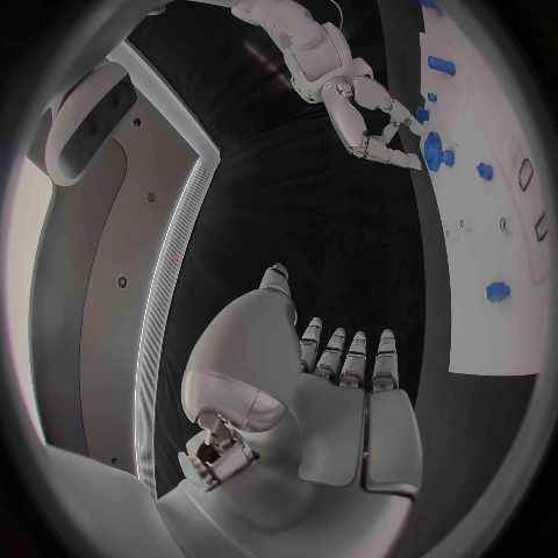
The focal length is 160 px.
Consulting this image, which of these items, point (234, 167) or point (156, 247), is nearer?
point (156, 247)

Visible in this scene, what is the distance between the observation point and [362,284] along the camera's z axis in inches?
22.23

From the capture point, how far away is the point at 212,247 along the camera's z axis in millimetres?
1091

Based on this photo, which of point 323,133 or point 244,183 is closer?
point 323,133

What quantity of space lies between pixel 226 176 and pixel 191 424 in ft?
5.356

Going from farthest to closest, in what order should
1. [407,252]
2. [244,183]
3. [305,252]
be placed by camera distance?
[244,183]
[305,252]
[407,252]

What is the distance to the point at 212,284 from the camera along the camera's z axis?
0.971m

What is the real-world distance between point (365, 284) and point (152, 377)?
1.608m

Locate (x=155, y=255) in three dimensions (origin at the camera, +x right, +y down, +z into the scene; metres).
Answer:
(-1.050, -0.164, 1.073)

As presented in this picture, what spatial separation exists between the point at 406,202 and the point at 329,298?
500 millimetres

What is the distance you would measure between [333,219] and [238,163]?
1.094m

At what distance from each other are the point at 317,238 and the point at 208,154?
1503 millimetres

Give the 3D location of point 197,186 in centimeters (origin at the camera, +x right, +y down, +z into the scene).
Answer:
(-83.1, -73.2, 133.5)

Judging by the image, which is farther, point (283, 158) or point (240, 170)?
point (240, 170)

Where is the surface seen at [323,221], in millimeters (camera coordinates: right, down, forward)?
(200, -223, 728)

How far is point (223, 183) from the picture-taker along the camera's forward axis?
4.333 feet

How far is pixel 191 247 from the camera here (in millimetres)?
1253

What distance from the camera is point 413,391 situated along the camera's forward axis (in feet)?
1.205

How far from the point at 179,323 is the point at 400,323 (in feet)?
4.333

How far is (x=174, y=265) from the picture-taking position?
1202 mm

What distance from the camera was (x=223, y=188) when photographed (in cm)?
128.1

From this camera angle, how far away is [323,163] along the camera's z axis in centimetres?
84.3

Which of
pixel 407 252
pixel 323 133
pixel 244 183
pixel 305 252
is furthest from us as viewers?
pixel 244 183
